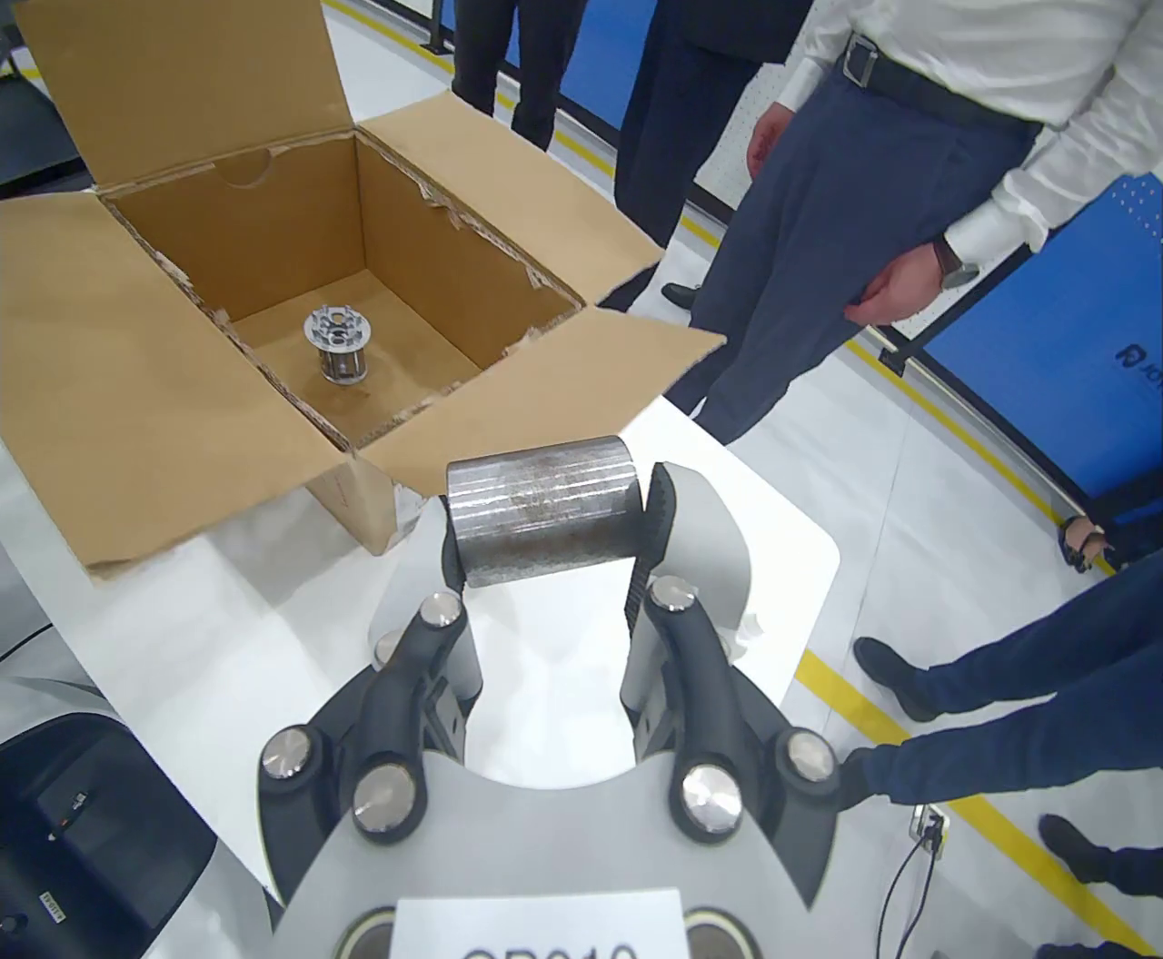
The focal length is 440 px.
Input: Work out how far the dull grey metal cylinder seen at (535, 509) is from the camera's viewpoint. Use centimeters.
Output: 11.3 centimeters
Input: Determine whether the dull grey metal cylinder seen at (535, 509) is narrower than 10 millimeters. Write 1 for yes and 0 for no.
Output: 0
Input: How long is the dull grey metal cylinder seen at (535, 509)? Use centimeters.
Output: 5.0 centimeters
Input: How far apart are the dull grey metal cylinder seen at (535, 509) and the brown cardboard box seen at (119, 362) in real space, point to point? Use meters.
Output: 0.249 meters
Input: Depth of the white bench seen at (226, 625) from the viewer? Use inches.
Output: 12.6 inches
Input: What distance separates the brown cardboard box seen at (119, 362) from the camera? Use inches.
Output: 8.2 inches
